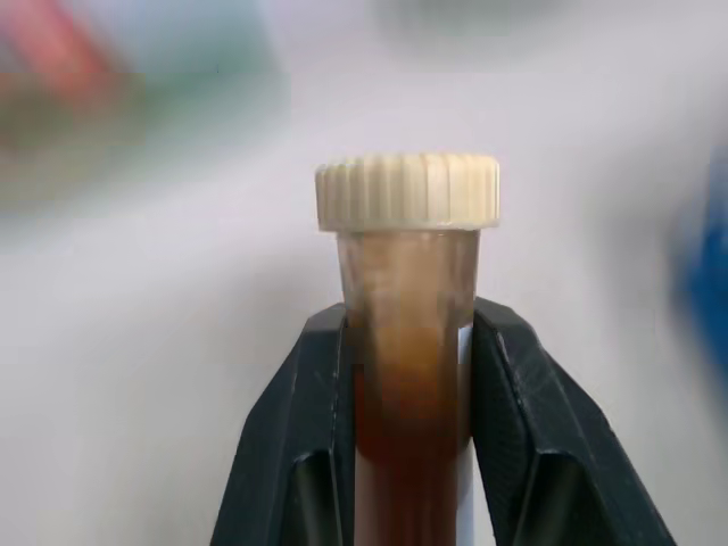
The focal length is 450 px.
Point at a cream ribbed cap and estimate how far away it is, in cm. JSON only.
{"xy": [406, 192], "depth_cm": 7.1}
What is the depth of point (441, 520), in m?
0.08
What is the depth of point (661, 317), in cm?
15.8
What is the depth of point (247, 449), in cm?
6.1
